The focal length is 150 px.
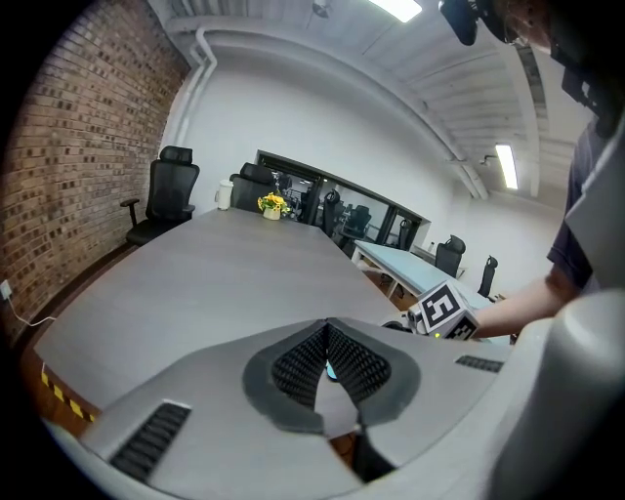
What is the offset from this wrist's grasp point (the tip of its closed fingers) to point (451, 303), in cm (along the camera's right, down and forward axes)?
(16.0, 2.8, 4.3)

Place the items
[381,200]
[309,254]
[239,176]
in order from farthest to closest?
[381,200] → [239,176] → [309,254]

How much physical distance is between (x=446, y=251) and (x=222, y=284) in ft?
5.99

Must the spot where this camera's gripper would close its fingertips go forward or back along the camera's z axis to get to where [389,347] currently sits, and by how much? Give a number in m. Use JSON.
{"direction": "back", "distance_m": 0.042}

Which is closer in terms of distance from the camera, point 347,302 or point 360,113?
point 347,302

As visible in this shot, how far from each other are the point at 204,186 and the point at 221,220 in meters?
1.33

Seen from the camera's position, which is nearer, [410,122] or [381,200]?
[410,122]

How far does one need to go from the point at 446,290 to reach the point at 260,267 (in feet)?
1.47

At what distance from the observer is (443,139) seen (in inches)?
56.27

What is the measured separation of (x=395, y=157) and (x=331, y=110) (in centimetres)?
123.8

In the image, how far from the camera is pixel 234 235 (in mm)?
555

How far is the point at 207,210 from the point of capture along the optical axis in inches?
60.65

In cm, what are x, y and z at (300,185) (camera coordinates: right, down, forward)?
(-39.1, -89.0, 213.9)

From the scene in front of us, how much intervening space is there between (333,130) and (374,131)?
0.67 metres

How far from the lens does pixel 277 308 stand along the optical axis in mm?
296

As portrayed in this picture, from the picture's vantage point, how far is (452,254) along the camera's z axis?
1.32 metres

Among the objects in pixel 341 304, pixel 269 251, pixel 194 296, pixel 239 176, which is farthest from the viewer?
pixel 239 176

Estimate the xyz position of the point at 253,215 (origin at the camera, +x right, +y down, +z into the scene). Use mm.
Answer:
(-508, -196, 959)

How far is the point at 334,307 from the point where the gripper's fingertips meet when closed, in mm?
276

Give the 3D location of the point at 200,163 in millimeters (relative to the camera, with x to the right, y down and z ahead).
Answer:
(-1498, -954, 1312)

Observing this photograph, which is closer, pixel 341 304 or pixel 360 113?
pixel 341 304

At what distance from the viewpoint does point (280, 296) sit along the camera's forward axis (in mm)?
335

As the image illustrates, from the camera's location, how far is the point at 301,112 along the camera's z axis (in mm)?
1483

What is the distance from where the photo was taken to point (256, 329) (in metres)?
0.23

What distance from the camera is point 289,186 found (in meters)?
2.10

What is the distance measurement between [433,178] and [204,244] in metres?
3.61

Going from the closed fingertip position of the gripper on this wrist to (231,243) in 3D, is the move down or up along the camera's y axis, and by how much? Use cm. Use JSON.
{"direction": "up", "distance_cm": 5.2}
